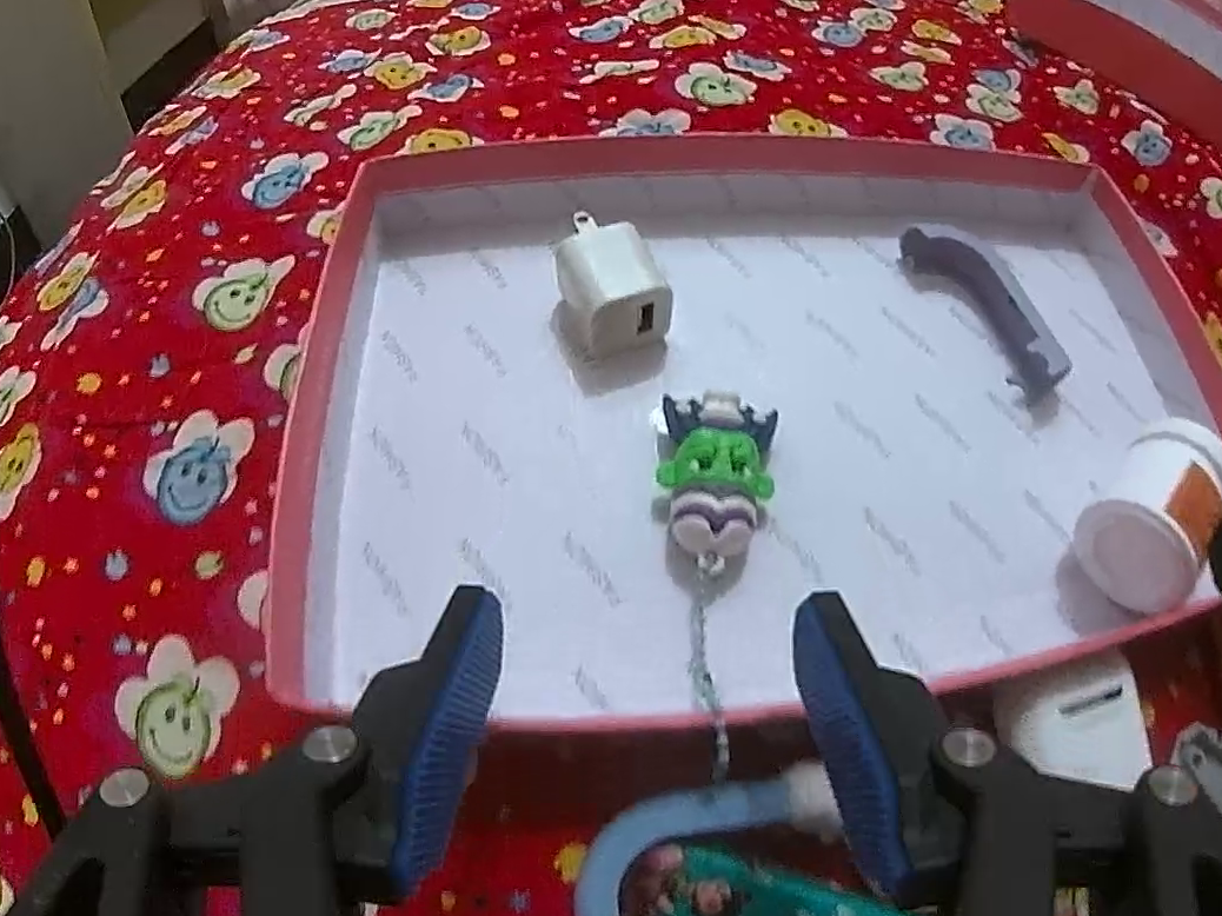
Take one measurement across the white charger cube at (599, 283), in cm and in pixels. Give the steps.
Physical size ≈ 3.0 cm
Endpoints: (560, 294), (658, 267)
Apparent size = √((658 - 560)² + (294 - 267)²) = 102 px
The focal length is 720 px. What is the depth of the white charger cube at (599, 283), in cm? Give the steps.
Distance from the camera = focal length · physical size / apparent size = 720 · 3.0 / 102 = 21.2 cm
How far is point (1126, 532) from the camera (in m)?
0.159
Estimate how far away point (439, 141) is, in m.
0.281
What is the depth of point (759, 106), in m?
0.300
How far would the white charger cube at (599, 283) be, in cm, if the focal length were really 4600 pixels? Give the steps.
Distance from the camera = focal length · physical size / apparent size = 4600 · 3.0 / 102 = 135.3 cm
